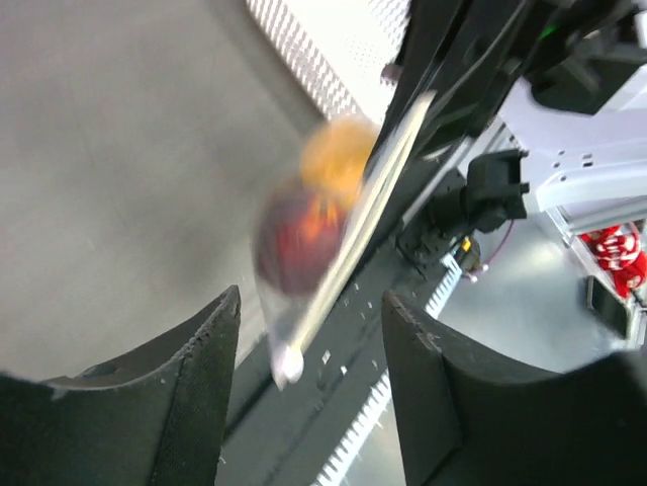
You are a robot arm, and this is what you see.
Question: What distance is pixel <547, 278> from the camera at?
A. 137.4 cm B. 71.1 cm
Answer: B

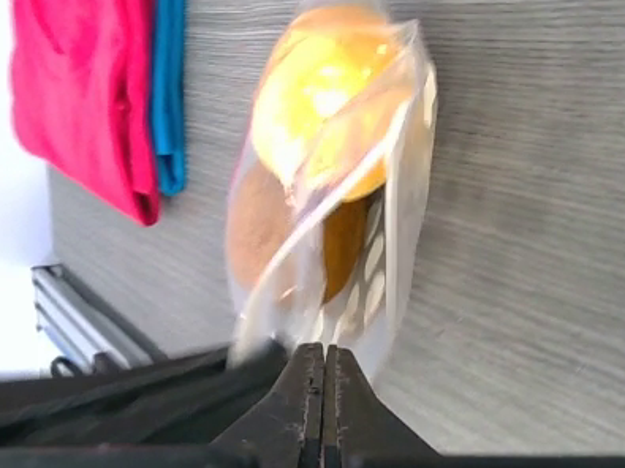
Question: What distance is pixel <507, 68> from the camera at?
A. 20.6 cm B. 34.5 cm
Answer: A

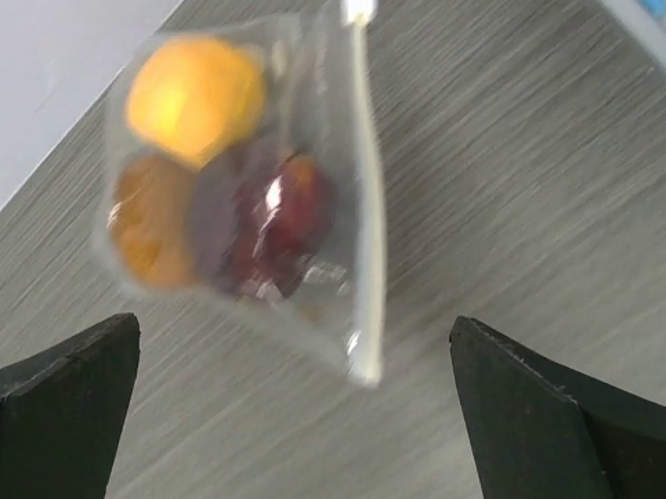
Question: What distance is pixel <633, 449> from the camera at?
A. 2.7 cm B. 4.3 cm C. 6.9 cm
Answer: C

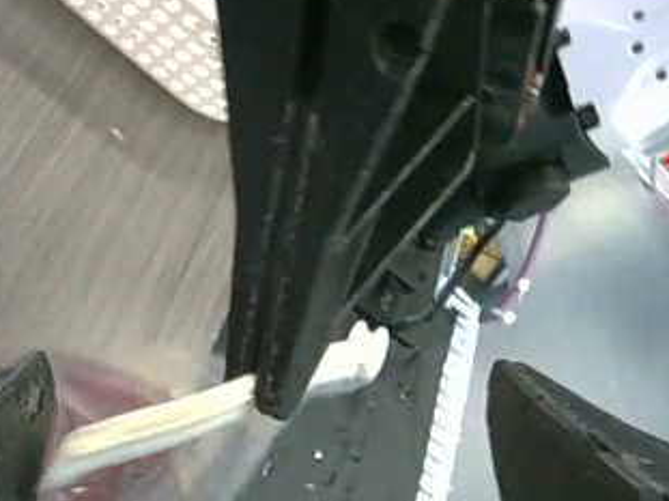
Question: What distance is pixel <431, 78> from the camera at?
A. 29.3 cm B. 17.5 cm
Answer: B

